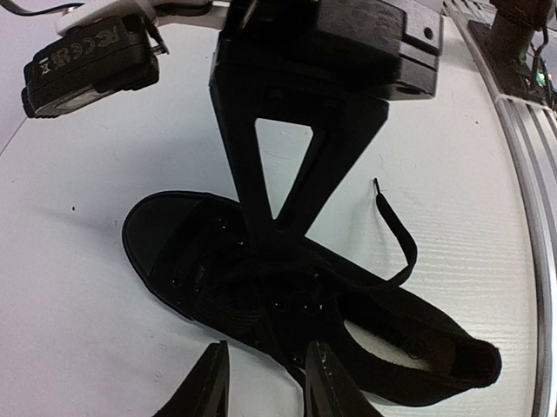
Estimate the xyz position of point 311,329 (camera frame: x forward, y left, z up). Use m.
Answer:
(0.139, -0.020, -0.064)

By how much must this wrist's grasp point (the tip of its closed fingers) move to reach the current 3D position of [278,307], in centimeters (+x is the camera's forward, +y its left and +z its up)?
(5.3, -0.4, -0.2)

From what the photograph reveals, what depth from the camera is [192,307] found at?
0.540 ft

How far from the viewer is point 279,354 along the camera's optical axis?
0.144 metres

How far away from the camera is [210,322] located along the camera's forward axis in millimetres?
161

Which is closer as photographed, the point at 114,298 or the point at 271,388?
the point at 271,388

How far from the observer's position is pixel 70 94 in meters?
0.081

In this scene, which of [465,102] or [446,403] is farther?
[465,102]

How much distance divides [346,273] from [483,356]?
94mm

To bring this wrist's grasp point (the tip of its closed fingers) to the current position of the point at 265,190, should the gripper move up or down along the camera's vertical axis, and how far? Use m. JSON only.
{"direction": "up", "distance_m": 0.056}

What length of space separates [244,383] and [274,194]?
0.485 feet

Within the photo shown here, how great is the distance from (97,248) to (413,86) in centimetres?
26.9

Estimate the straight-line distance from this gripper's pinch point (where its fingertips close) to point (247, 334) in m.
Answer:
0.063

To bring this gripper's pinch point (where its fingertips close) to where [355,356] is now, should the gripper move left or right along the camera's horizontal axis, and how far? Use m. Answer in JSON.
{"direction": "right", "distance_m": 0.041}

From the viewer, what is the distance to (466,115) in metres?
0.270

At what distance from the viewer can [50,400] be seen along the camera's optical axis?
0.165m

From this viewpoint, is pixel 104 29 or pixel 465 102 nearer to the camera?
pixel 104 29

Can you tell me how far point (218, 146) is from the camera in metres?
0.280

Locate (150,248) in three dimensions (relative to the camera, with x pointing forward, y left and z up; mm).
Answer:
(180, 78, -30)

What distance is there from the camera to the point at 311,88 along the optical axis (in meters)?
0.095

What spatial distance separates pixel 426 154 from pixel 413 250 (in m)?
0.104

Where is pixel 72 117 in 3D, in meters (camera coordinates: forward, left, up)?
(0.354, 0.289, 0.124)

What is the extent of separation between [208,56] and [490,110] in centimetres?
37.5

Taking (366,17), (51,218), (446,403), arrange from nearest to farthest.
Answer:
(366,17), (446,403), (51,218)

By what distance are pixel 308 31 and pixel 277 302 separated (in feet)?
0.410

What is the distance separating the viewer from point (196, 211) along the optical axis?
0.193 meters

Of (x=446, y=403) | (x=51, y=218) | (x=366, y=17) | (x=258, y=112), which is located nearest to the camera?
(x=366, y=17)
